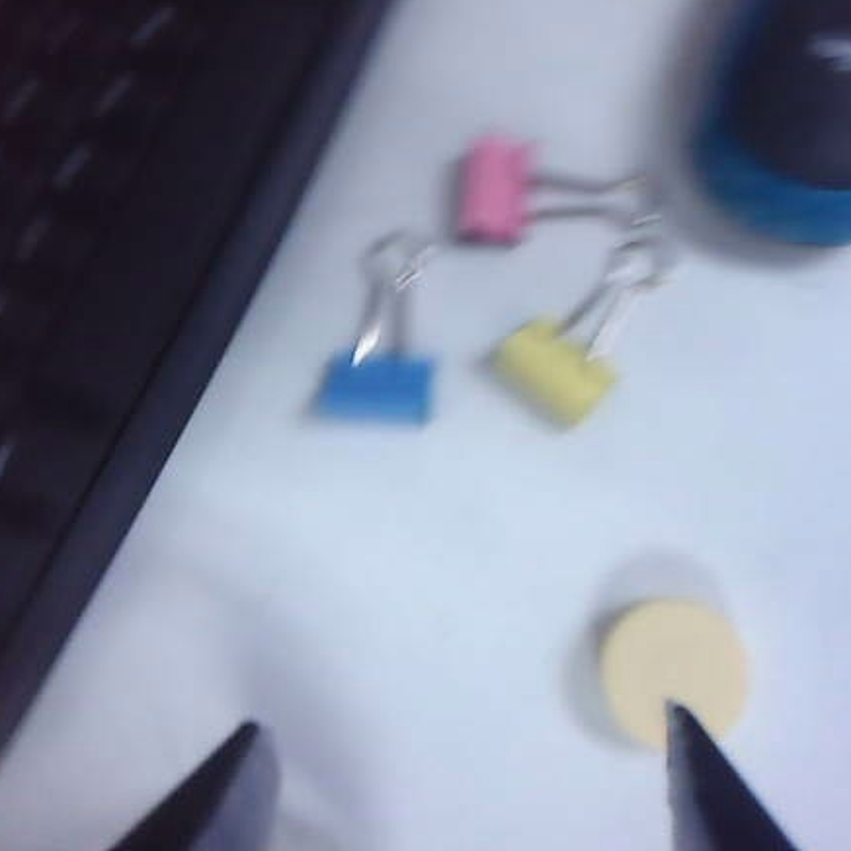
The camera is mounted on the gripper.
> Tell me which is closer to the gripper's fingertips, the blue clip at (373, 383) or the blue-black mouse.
the blue clip
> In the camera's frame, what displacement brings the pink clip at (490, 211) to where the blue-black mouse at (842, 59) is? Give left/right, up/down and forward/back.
7.8 centimetres to the right / 2.7 centimetres up / 3.1 centimetres back
